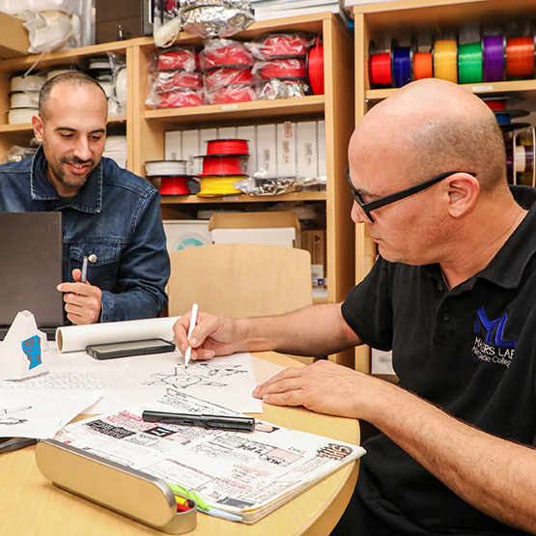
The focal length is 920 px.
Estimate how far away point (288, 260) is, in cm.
196.4
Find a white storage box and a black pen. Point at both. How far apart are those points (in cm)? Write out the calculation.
White storage box: at (256, 228), depth ~ 250.8 cm
Black pen: at (201, 420), depth ~ 116.5 cm
Difference across the image ~ 30.7 cm
Depth difference = 250.8 - 116.5 = 134.3 cm
Straight-line distance = sqrt(difference across the image**2 + depth difference**2) = sqrt(30.7**2 + 134.3**2) = 137.8 cm
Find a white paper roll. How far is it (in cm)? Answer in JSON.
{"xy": [113, 332], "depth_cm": 156.3}
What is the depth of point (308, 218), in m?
2.70
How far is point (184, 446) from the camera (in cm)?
110.8
